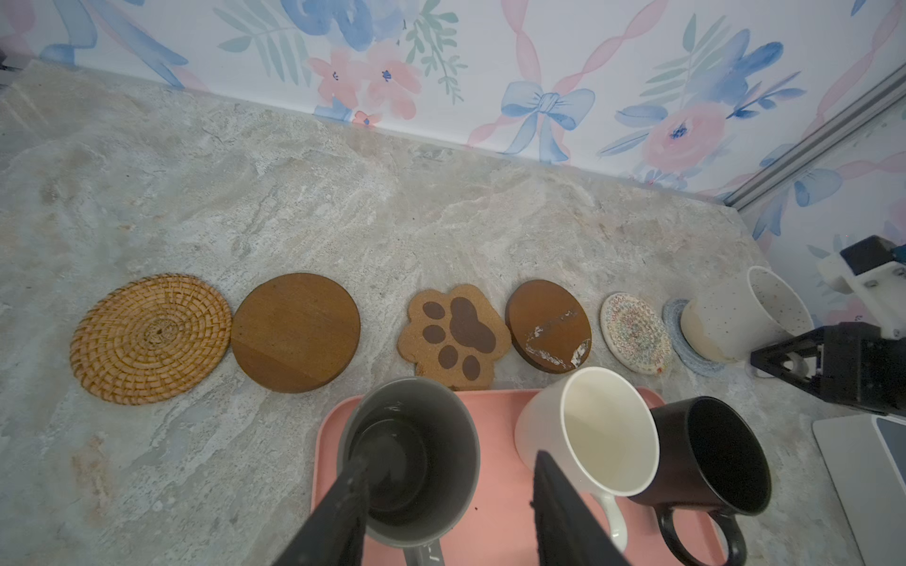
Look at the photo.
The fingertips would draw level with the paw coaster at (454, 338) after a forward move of 0.211 meters.
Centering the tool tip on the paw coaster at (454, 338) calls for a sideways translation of 0.008 meters right.
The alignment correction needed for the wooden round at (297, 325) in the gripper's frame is 0.137 meters left and 0.072 meters down.
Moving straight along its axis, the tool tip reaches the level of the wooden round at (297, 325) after 0.183 meters.
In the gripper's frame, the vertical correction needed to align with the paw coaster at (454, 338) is 0.106 meters down.
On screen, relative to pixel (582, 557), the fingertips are higher.
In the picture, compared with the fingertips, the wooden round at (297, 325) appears higher.
